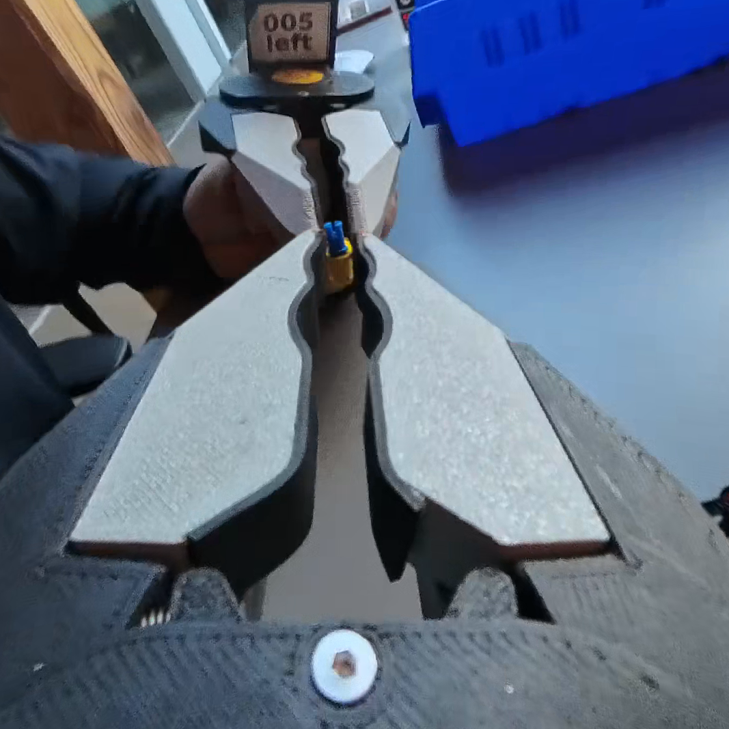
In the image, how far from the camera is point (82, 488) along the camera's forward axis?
2.80 inches

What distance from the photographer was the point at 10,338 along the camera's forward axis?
350 millimetres

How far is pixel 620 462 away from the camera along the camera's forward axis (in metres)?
0.08

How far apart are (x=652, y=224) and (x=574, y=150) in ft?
0.30

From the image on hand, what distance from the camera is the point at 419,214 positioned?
1.137 ft

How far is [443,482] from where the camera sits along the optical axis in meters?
0.07

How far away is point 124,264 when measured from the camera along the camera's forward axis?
1.262 feet

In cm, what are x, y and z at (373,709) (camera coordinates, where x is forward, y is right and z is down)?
(5.2, 0.0, 2.9)

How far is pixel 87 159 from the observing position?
0.39 m

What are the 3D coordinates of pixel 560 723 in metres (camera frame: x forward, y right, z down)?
(0.052, 0.016, 0.029)

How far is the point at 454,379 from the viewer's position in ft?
0.29

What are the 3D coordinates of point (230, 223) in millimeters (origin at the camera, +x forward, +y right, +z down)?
(290, -75, -80)

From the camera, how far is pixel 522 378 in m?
0.09
